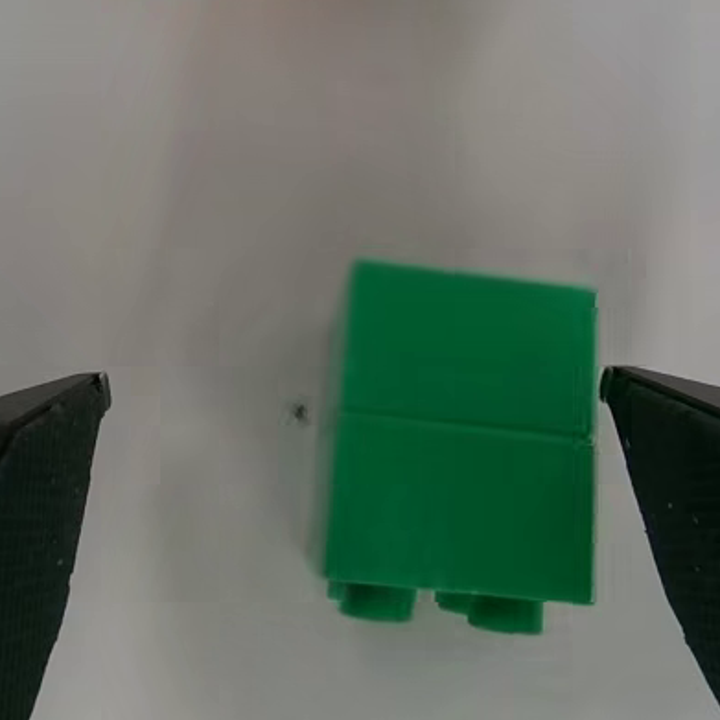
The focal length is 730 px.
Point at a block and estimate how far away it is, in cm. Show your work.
Location: (463, 453)
Edges: (330, 440), (593, 455)
Span in pixels = sqrt((593 - 330)^2 + (455 - 440)^2) = 263 px
Real span: about 3.3 cm
Distance from the camera = focal length * real span / span in pixels = 730 * 3.3 / 263 = 9.2 cm
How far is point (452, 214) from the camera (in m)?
0.132
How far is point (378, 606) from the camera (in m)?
0.094
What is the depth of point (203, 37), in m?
0.137
